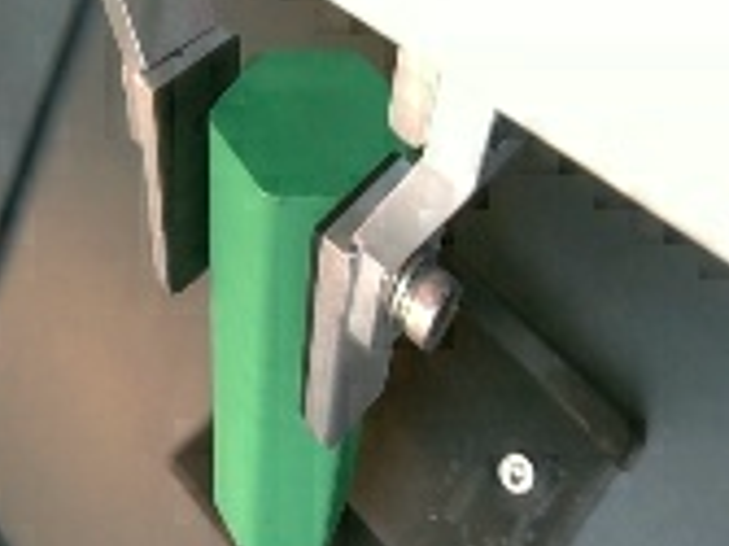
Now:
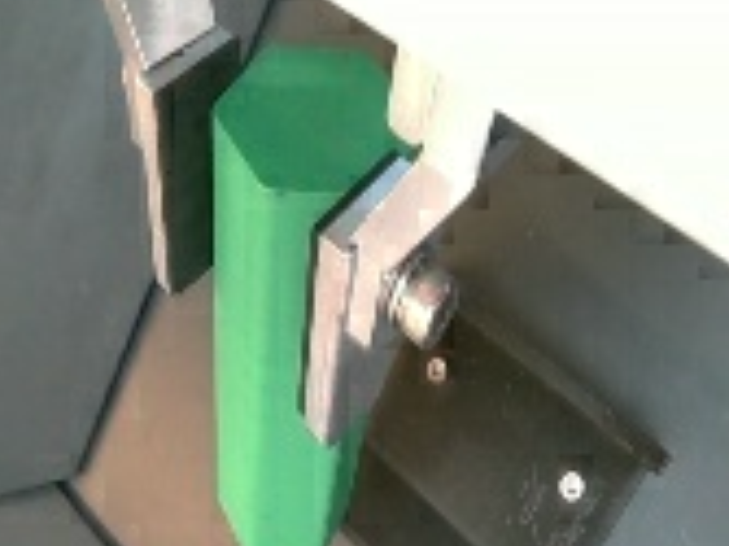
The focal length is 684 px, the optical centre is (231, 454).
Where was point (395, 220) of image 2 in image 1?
moved
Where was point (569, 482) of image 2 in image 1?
[514, 467]
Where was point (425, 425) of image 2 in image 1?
hidden
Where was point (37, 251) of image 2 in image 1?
out of view
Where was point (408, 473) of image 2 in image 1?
hidden
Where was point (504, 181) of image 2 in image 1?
hidden
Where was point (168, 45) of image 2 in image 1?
moved
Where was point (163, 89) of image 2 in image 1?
moved
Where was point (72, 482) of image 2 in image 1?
out of view
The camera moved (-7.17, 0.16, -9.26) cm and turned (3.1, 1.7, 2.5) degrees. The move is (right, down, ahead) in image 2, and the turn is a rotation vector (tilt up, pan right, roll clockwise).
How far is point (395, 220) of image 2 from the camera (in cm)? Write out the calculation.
Same point in image 1: it moved, so can't triangulate
Depth by eye ~ 10.4 cm
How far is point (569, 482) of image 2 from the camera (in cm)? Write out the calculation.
Same point in image 1: (514, 467)
Lens distortion: small
Without the rotation = (514, 467) rotated by (-3.1, -1.7, -2.5) degrees = (492, 492)
Disparity in x = 492 - 569 = -77 px
Pixels from centre = 492 - 231 = 261 px
Depth = (focal length * move right - pixels from centre * move ahead) / disparity = (684 * (-7.17) - 261 * (-9.26)) / (-77) = (-4904.28 - (-2416.86)) / (-77) = -2487.42 / (-77) = 32.3 cm
